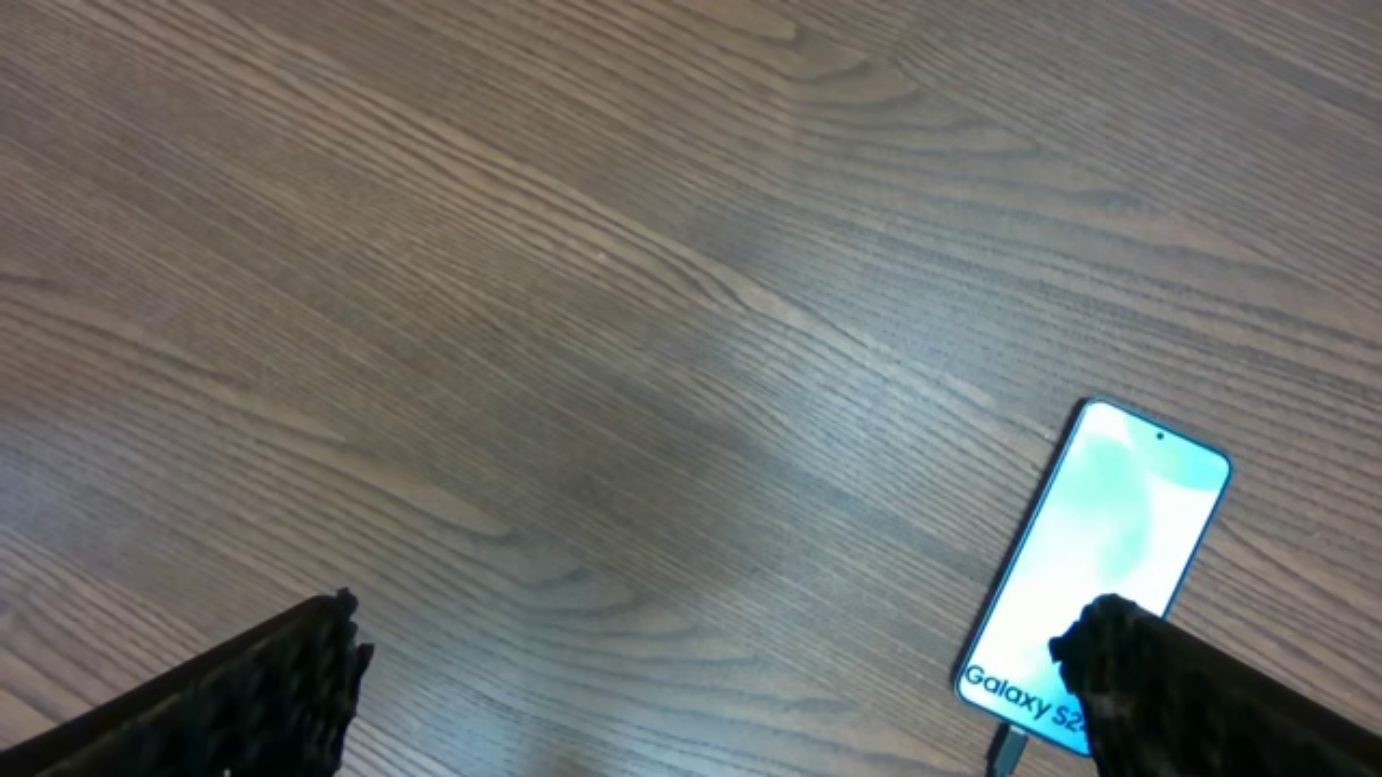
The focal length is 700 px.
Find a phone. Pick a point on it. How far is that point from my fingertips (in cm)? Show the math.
Where the fingertips would meet: at (686, 639), depth ~ 9.5 cm
Phone: at (1134, 486), depth ~ 32.9 cm
Forward = object depth - fingertip depth = 32.9 - 9.5 = 23.4 cm
Right of the fingertips ~ 20.9 cm
Down from the fingertips ~ 1.1 cm
Straight-line distance = sqrt(forward**2 + right**2 + down**2) = sqrt(23.4**2 + 20.9**2 + 1.1**2) = 31.4 cm
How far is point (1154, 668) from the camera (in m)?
0.080
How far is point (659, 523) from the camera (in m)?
0.342
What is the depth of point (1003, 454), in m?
0.337
